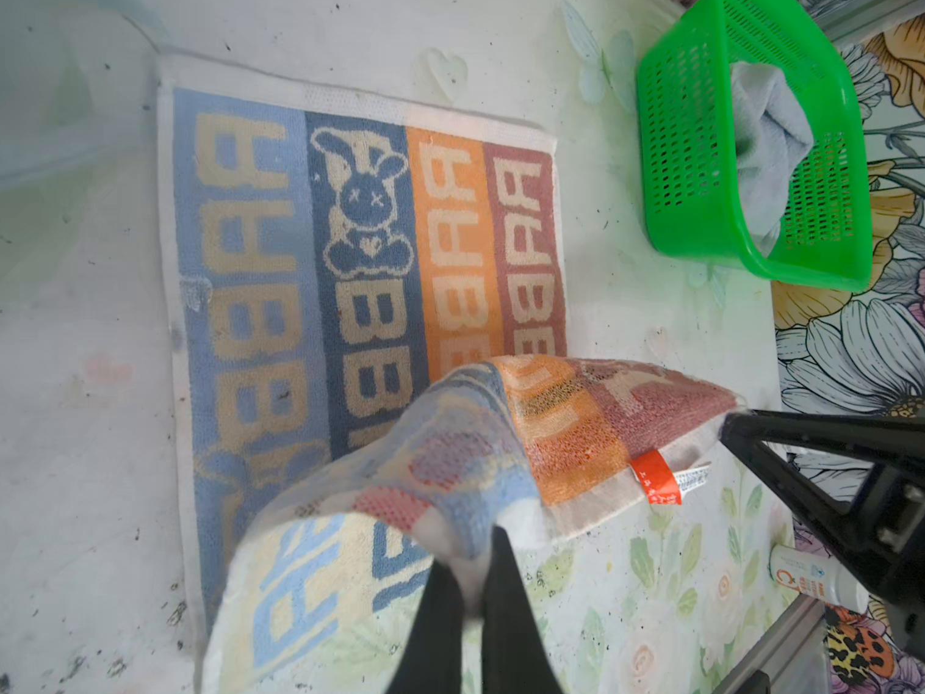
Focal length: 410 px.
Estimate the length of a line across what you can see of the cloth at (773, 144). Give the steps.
Actual span ≈ 14.9 cm
Endpoints: (767, 64), (780, 219)
Span in the image = sqrt((780 - 767)^2 + (219 - 64)^2) = 156 px
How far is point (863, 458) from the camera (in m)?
0.175
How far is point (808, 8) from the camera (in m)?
0.546
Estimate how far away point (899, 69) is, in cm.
52.3
